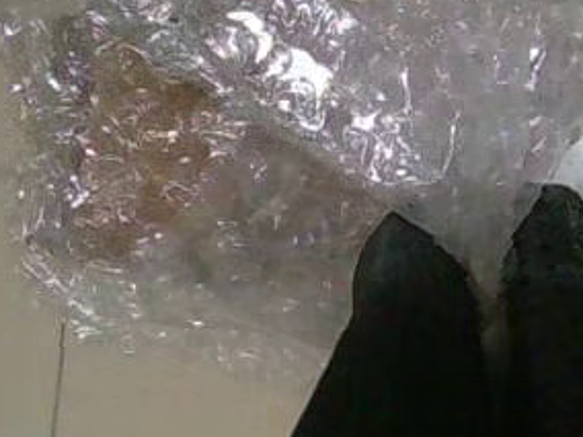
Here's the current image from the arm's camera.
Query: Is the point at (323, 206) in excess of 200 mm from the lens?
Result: no
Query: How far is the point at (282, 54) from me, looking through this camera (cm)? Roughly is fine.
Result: approx. 10 cm
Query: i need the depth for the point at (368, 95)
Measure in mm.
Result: approx. 100 mm
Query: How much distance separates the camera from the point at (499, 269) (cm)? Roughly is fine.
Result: approx. 9 cm
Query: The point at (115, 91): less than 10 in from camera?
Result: yes
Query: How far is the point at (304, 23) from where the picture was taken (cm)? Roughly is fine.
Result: approx. 10 cm
